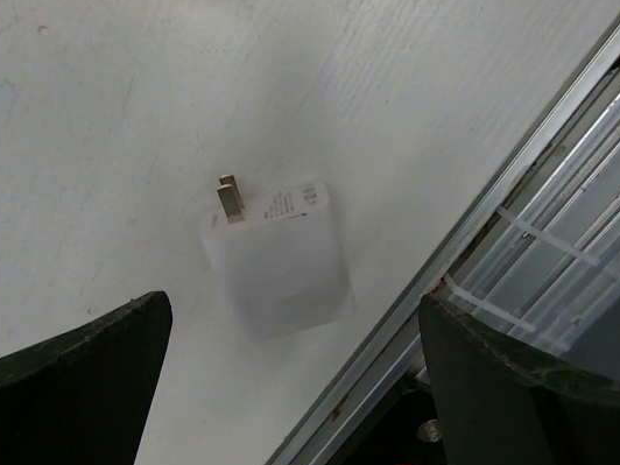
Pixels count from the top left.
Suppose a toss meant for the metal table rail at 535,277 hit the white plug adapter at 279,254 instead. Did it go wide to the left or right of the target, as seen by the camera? left
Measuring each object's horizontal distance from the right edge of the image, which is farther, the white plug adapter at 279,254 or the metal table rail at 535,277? the white plug adapter
